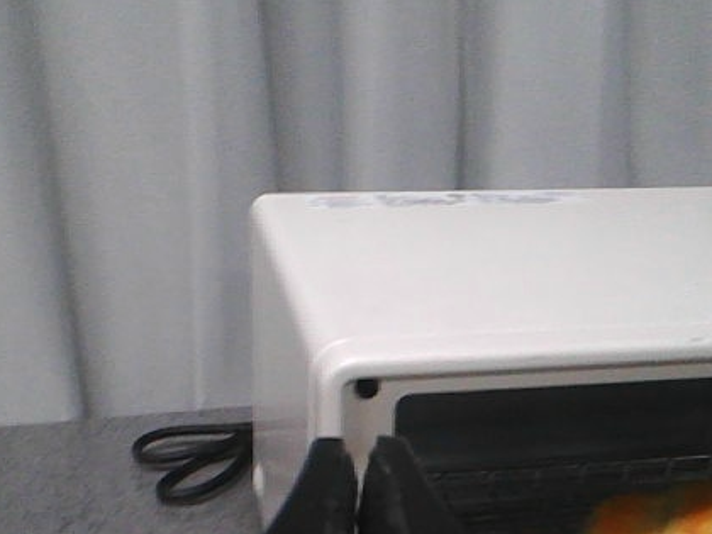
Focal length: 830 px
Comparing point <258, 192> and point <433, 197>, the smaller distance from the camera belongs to point <433, 197>.
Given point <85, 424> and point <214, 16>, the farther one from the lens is point <85, 424>.
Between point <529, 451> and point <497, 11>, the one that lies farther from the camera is point <497, 11>.
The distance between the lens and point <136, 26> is 55.5 cm.
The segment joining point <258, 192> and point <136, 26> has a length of 13.5 cm.
